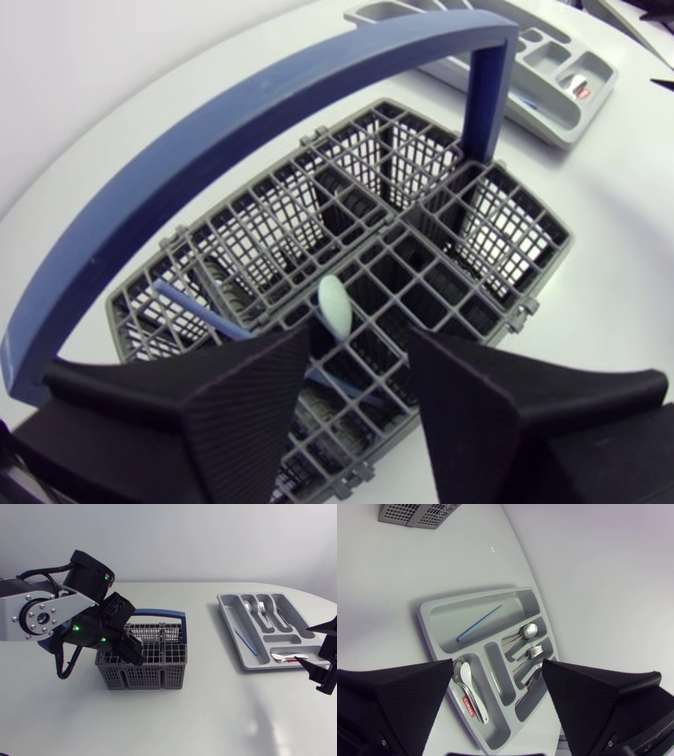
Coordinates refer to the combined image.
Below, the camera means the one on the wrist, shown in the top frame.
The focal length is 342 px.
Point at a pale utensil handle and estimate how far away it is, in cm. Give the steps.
Location: (332, 309)
Endpoints: (331, 276), (339, 341)
Size in the image = √((339 - 331)² + (341 - 276)²) = 65 px
Real size ≈ 2.7 cm
Distance from the camera = focal length × real size / size in the image = 342 × 2.7 / 65 = 14.2 cm
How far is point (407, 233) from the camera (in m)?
0.160
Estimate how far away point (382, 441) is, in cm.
11.7
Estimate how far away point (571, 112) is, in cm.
34.2
